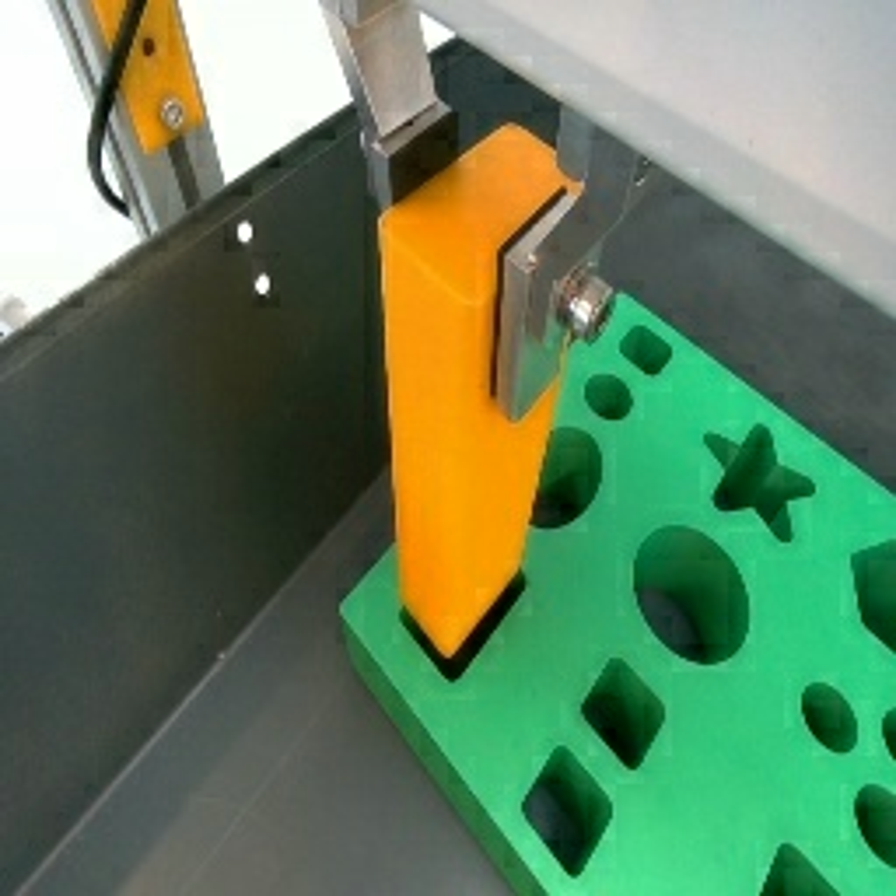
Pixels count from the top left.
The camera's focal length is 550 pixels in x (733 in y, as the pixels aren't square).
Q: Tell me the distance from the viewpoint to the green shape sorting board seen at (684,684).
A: 230 mm
